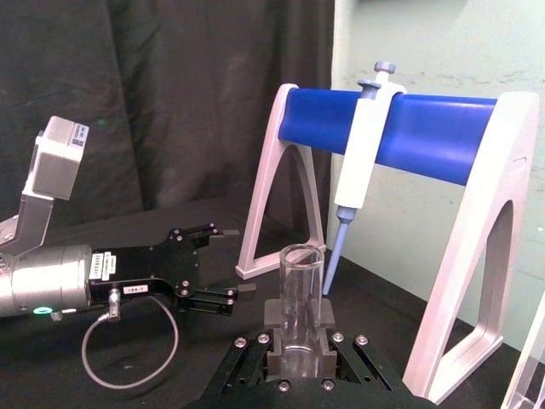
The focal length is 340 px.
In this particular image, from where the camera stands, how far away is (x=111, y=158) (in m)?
0.66

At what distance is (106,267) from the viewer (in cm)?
30.0

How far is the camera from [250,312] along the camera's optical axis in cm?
43.7

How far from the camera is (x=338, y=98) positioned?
1.236ft

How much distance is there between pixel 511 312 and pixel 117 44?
907 millimetres

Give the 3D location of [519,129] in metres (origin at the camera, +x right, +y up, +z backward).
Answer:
(0.174, 0.053, -0.233)

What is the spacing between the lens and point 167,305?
1.347 feet

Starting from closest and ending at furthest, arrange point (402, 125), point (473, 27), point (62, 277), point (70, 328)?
point (62, 277), point (402, 125), point (70, 328), point (473, 27)

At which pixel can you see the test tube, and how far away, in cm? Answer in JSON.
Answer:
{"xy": [300, 295], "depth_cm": 13.8}

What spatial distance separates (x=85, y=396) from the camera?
1.040 ft

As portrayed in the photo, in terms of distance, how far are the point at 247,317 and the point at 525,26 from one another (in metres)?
0.62

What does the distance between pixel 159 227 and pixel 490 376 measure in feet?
1.84

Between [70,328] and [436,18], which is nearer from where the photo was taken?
[70,328]

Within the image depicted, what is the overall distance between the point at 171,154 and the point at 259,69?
0.28 m

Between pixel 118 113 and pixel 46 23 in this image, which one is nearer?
pixel 46 23

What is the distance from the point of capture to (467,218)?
252 millimetres

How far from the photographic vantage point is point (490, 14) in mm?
561

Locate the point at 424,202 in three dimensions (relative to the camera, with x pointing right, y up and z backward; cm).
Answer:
(33.8, 0.6, -74.1)
